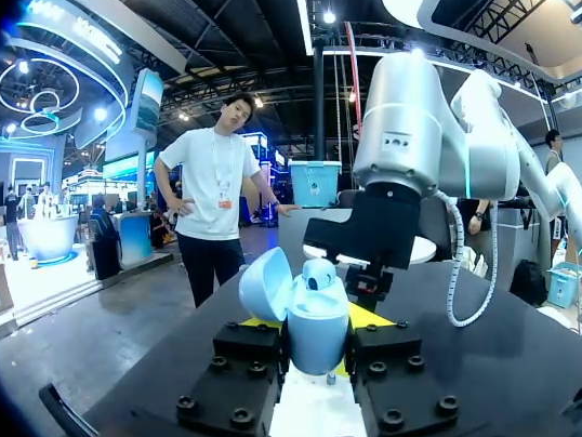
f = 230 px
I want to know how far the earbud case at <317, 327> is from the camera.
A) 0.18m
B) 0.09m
B
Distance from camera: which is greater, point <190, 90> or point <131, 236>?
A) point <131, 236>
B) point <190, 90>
B
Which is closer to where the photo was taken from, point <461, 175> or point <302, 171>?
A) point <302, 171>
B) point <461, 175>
B
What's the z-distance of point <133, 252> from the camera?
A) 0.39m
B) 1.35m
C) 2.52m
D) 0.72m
C
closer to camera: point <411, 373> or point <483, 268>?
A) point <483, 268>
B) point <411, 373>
B
